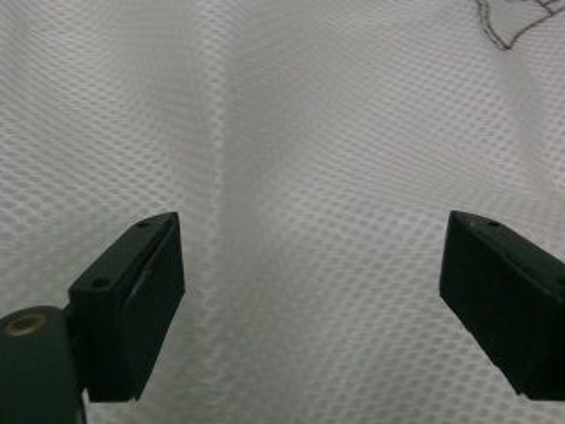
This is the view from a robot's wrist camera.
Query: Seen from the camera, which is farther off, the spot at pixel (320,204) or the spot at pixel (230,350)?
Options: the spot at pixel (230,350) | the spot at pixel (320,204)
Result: the spot at pixel (320,204)
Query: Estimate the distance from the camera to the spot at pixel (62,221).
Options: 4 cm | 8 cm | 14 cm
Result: 14 cm
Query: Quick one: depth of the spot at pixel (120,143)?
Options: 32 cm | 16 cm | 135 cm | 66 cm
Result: 16 cm
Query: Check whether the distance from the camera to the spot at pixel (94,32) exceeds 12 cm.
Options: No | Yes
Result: Yes
